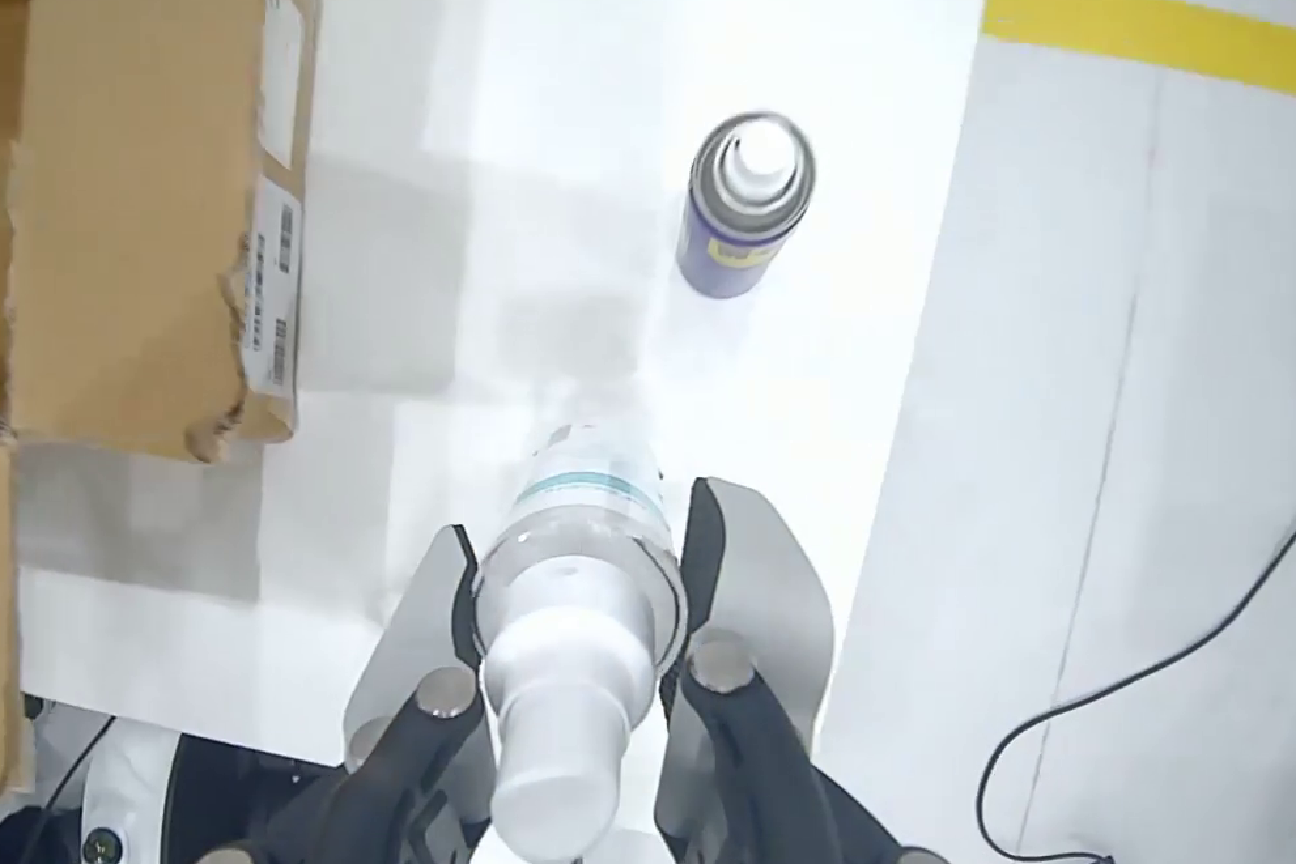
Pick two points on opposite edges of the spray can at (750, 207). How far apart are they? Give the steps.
Real size ≈ 4.2 cm
Edge pixels: (688, 186), (797, 223)
Size in the image = √((797 − 688)² + (223 − 186)²) = 115 px
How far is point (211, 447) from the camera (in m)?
0.215
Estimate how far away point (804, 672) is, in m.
0.095
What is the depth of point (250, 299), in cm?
29.3
